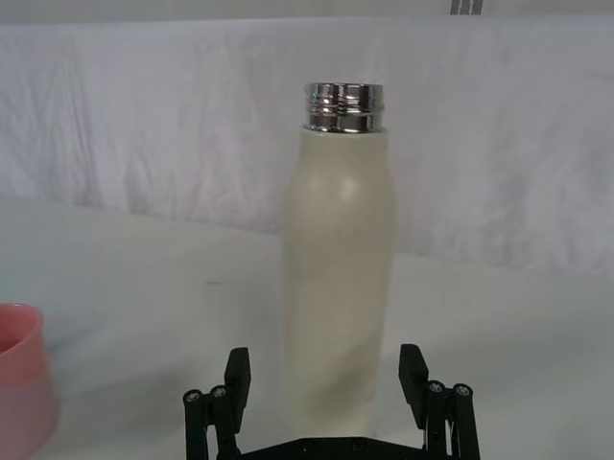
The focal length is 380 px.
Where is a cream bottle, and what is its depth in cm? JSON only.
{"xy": [340, 206], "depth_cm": 17.6}
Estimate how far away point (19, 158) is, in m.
0.769
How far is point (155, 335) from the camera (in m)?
0.360
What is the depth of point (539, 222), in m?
0.537
